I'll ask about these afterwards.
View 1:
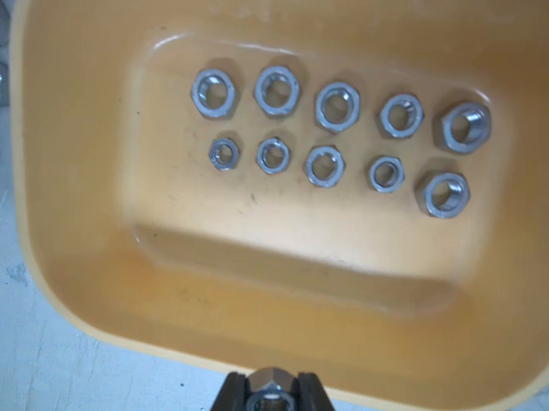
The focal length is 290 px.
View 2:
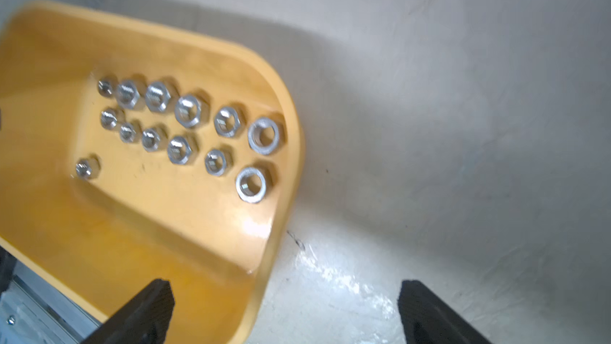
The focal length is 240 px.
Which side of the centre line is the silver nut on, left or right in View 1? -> right
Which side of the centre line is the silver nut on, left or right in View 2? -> left
